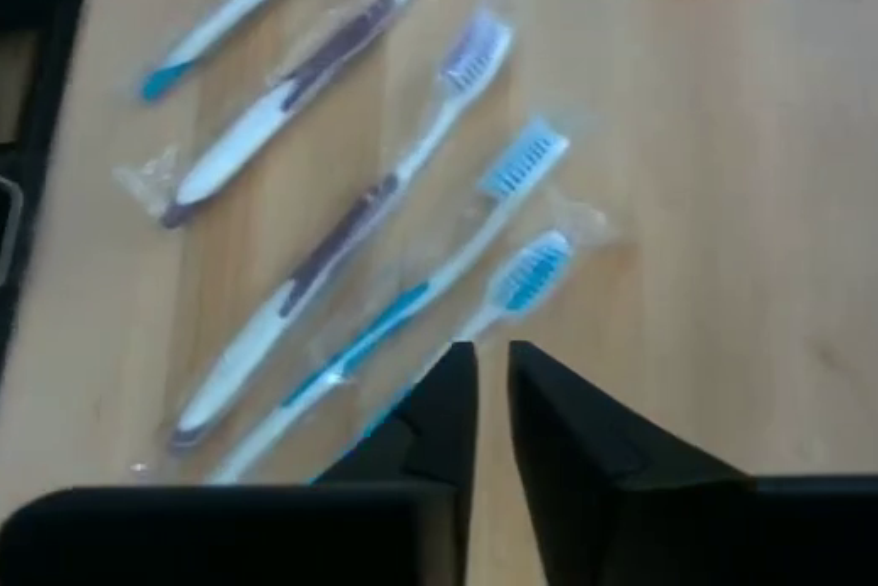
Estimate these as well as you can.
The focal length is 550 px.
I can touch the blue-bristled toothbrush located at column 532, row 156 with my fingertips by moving 1.6cm right, 2.9cm up and 8.6cm forward.
